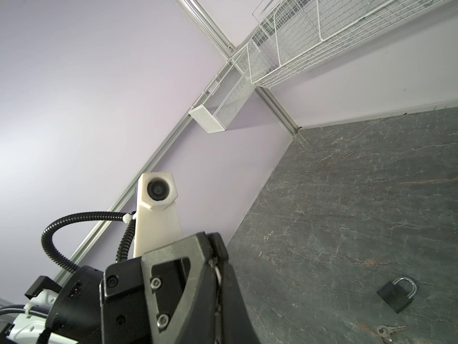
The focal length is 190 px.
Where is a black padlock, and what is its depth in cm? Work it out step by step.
Pixel: (396, 296)
Endpoints: (387, 303), (411, 279)
Span in the image = √((411 - 387)² + (303 - 279)²) = 34 px
Real span ≈ 5.3 cm
Depth = focal length × real span / span in the image = 190 × 5.3 / 34 = 29.6 cm
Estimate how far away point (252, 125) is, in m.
0.800
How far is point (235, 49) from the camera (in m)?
0.719
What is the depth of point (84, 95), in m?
0.588
